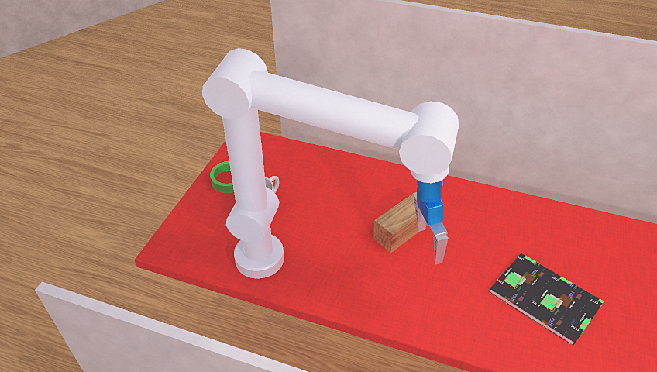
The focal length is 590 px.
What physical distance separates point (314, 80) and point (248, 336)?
0.90 metres

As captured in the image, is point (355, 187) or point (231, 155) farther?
point (355, 187)

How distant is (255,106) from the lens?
3.235ft

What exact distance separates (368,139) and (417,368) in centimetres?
120.7

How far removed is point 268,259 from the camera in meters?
1.29

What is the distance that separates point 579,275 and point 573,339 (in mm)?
179

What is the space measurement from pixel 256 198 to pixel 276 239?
7.87 inches

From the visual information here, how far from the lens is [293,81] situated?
975mm

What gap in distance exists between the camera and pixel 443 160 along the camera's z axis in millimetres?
931

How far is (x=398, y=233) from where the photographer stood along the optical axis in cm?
131.9

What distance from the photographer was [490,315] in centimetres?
122.4

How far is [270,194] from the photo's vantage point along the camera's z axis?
48.23 inches

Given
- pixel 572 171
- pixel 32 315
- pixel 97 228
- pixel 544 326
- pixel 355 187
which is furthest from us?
pixel 97 228

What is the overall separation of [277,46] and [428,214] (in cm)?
97.7

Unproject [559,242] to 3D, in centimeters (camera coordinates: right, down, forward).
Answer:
(53.0, 12.9, 136.2)

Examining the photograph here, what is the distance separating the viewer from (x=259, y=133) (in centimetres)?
107.3

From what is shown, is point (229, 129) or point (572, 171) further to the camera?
point (572, 171)

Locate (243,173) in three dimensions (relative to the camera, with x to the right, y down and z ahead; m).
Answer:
(-0.158, -0.024, 1.105)

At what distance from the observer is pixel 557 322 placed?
1.20 meters

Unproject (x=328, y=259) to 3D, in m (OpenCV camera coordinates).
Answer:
(-0.001, 0.164, 1.334)

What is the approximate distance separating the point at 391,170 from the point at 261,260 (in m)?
0.45

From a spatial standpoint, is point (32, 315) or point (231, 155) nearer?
point (231, 155)

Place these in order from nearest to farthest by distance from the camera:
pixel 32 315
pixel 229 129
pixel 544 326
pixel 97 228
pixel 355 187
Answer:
pixel 229 129 < pixel 544 326 < pixel 355 187 < pixel 32 315 < pixel 97 228
